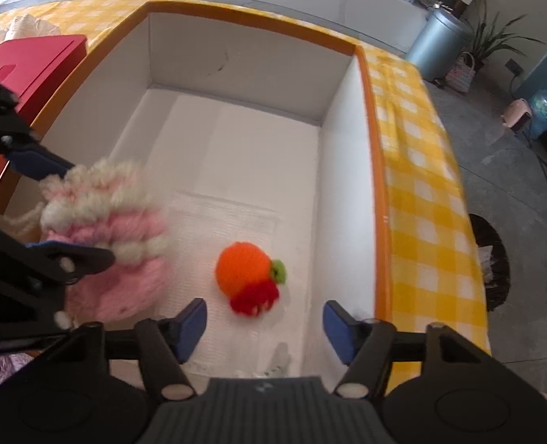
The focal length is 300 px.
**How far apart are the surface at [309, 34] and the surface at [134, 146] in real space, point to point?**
20.0 centimetres

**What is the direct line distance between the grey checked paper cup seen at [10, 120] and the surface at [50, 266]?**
Not in this picture

